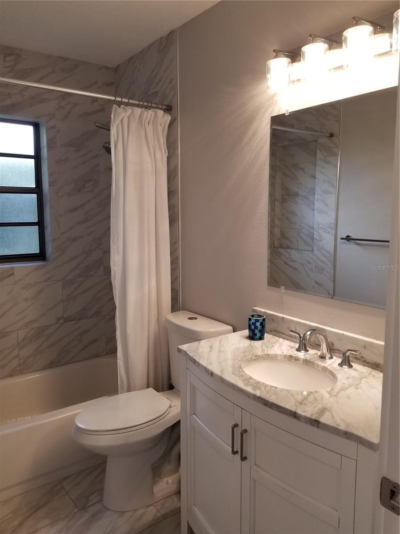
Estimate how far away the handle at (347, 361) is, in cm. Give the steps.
Edges: (352, 349), (345, 368)
True size ≈ 7.4 cm
Size in pixels = √((352 - 345)² + (368 - 349)²) = 20 px
Focal length ≈ 400 px
Depth = focal length · true size / size in pixels = 400 · 7.4 / 20 = 148.0 cm
